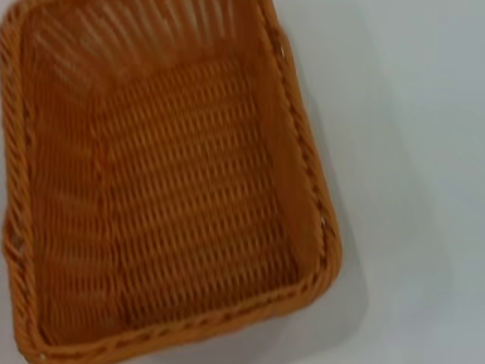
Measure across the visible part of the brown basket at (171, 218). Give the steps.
Real span ~ 19.1 cm
Edges: (8, 188), (303, 112)
Apparent span = sqrt((303 - 8)**2 + (188 - 112)**2) = 305 px
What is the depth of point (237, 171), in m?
0.564
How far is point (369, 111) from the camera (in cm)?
57.9
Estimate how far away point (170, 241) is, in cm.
54.4
